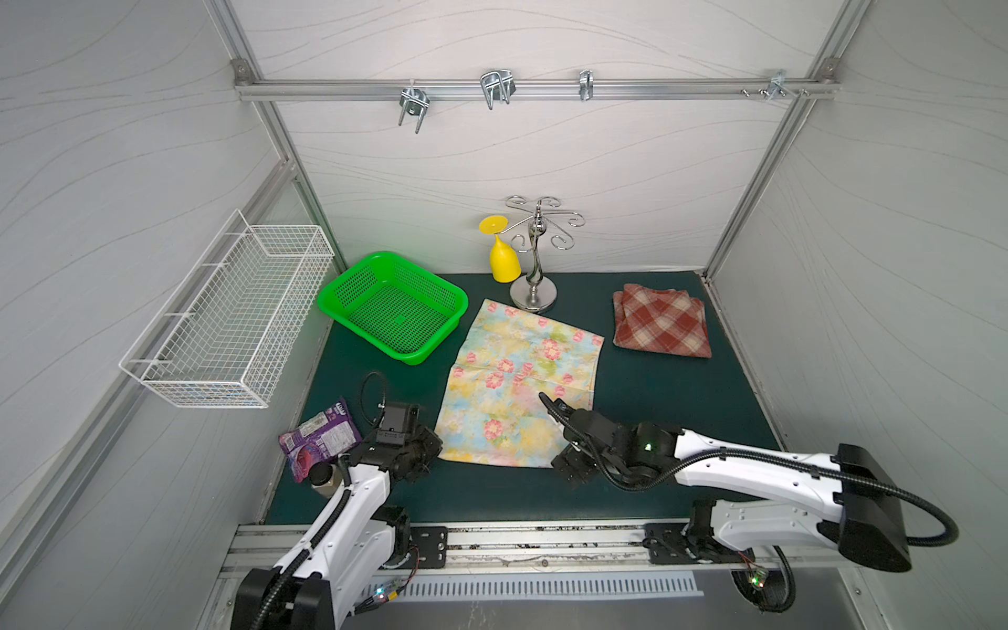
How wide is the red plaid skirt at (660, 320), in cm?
26.2
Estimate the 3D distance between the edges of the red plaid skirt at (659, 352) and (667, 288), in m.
0.215
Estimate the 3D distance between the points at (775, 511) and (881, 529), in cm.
16.6
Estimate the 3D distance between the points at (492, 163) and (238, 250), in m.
0.582
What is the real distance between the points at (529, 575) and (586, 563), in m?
0.112
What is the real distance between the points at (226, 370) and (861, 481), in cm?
90.2
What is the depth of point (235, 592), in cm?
70.3
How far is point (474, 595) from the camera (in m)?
0.704
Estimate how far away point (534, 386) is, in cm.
96.9
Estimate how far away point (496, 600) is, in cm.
69.8
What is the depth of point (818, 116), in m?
0.858
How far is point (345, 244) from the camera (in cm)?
117.2
